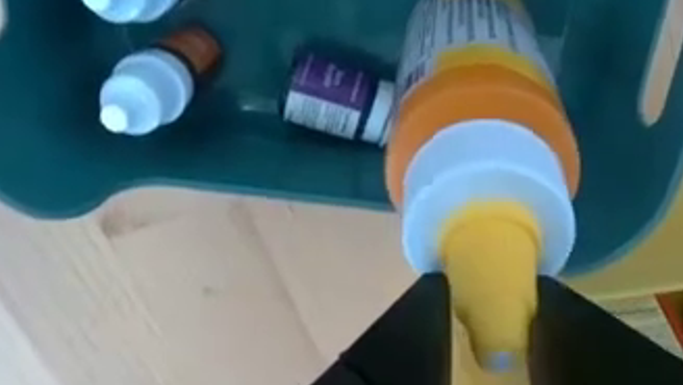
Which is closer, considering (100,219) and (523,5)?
(523,5)

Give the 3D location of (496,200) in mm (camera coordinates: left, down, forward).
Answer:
(-24, 1, 100)

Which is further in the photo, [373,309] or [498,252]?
[373,309]

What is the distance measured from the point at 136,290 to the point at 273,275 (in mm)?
47

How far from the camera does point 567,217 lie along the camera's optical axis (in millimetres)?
100

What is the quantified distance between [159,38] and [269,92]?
0.112ft

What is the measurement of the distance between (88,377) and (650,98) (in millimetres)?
215

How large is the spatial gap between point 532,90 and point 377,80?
0.075m

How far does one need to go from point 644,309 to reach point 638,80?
0.079 m

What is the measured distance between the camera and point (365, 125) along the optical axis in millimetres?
181

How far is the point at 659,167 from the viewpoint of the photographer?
138 millimetres

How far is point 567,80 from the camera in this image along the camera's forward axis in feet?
0.593

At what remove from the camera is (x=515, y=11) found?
6.07 inches

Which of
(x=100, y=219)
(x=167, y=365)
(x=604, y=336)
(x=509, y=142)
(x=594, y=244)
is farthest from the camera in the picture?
(x=167, y=365)

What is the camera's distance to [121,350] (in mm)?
250

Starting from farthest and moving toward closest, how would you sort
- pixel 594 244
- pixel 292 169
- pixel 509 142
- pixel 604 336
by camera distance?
pixel 292 169 > pixel 594 244 > pixel 509 142 > pixel 604 336

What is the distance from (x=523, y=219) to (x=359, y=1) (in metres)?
0.103

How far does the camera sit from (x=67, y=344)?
25.1 cm

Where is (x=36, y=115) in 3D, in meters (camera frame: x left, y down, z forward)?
(0.070, -0.018, 0.166)

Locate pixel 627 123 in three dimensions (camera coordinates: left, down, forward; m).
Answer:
(-0.068, -0.016, 0.153)

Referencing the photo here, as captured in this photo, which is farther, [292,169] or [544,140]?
[292,169]

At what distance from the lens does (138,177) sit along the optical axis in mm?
170

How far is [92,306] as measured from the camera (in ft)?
0.796
